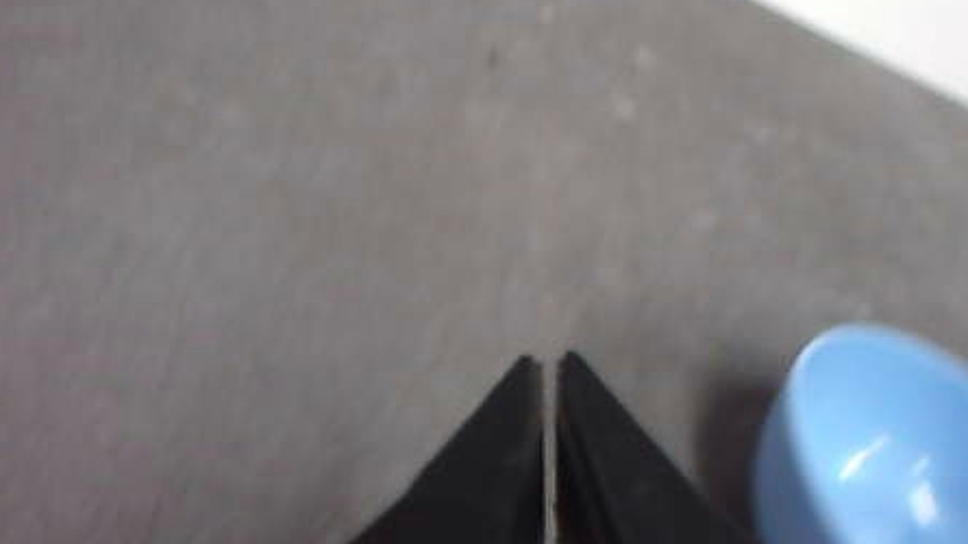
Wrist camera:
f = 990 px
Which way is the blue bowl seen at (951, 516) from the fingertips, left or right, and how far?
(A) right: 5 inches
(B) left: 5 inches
(A)
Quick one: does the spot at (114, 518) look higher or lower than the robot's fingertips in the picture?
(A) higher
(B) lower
(B)
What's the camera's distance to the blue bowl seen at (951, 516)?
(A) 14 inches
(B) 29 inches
(A)
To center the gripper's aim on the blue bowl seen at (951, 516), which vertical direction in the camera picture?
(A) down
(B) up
(A)
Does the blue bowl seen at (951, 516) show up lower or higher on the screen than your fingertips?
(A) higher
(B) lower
(B)
